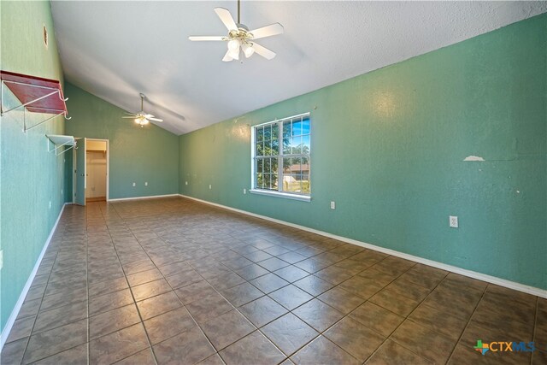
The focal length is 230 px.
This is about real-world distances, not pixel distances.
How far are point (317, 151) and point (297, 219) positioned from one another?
1284 mm

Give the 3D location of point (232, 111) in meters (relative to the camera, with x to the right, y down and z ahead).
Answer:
(-0.96, -1.69, 5.50)

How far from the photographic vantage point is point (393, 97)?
9.60 ft

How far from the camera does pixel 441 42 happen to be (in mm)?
2475

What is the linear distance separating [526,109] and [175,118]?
7366mm

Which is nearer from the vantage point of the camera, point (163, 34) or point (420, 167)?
point (420, 167)

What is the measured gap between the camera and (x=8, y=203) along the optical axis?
5.33ft

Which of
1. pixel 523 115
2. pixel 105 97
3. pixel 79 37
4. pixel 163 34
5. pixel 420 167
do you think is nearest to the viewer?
pixel 523 115

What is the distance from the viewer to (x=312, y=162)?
156 inches

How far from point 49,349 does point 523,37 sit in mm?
4363

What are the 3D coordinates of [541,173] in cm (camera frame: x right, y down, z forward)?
(233, -8, 201)

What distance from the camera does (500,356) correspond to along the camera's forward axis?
1392 millimetres

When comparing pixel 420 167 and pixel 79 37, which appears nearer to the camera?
pixel 420 167

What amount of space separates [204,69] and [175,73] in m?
0.77

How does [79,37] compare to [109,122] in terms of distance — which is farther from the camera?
[109,122]

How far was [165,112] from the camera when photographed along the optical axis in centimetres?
684

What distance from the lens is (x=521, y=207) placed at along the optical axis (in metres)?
2.11

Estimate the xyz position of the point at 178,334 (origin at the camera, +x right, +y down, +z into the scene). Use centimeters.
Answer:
(-63, 101, 154)

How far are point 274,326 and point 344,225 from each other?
2.18 m

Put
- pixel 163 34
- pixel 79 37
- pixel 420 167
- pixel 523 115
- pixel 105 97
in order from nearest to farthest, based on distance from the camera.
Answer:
pixel 523 115 → pixel 420 167 → pixel 163 34 → pixel 79 37 → pixel 105 97

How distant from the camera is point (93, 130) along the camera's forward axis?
285 inches

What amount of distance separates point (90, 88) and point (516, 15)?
29.1 feet

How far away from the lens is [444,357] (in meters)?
1.37
